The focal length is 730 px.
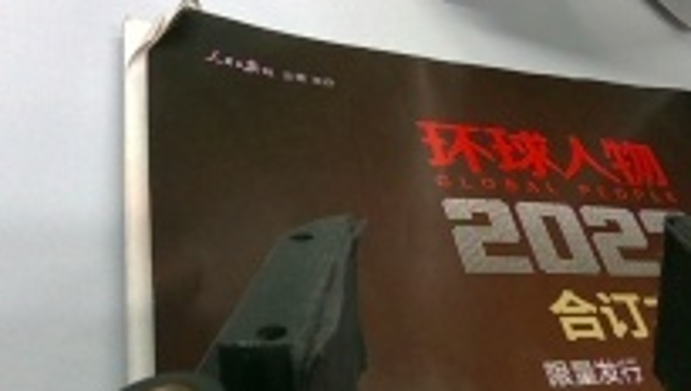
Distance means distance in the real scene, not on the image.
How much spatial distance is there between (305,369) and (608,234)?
0.135 m

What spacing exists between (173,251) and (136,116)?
0.124 feet

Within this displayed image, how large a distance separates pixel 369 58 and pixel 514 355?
0.097 metres

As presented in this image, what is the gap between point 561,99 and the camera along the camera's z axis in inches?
8.77

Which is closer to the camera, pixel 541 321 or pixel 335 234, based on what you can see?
pixel 335 234

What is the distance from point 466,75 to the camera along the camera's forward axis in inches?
8.52

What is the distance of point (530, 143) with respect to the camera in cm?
20.2

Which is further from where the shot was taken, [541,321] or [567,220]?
[567,220]

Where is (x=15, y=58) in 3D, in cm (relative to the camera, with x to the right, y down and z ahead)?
(-7.4, -3.1, 17.8)

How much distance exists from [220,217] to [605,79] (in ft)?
0.502

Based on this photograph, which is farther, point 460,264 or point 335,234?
point 460,264

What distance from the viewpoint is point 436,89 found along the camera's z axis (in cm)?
20.7

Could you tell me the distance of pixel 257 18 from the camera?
0.215m

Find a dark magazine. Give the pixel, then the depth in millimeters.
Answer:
(497, 220), 176 millimeters

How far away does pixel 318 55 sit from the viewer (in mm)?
201

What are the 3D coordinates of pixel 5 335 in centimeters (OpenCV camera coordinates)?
(-5.7, 2.4, 13.2)

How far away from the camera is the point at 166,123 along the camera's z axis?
0.167 meters

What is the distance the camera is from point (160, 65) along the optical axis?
17.9 cm
